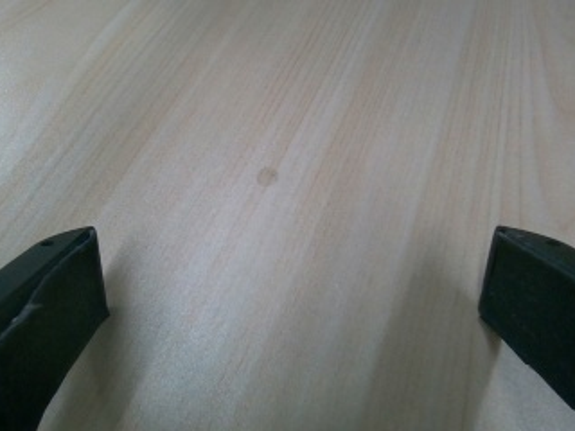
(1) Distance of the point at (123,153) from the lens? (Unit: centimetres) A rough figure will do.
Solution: 11
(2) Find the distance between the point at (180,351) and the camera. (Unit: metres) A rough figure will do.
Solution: 0.09
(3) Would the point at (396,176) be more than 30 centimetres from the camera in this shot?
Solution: No
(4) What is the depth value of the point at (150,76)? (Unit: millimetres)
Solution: 128
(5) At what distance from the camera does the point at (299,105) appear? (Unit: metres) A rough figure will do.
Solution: 0.13
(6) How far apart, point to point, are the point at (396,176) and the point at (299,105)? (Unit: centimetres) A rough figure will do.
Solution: 4
